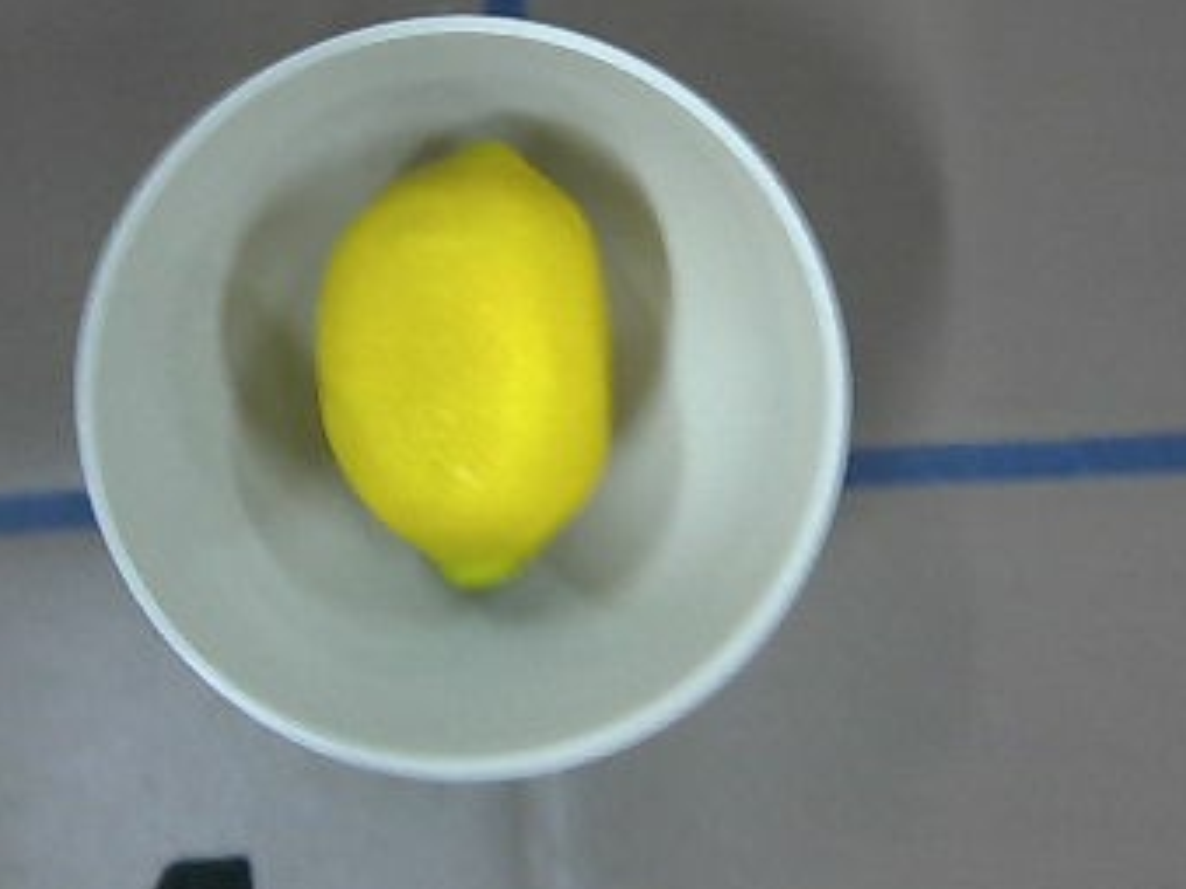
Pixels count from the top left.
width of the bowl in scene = 15 cm
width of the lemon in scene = 6 cm
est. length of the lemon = 9 cm
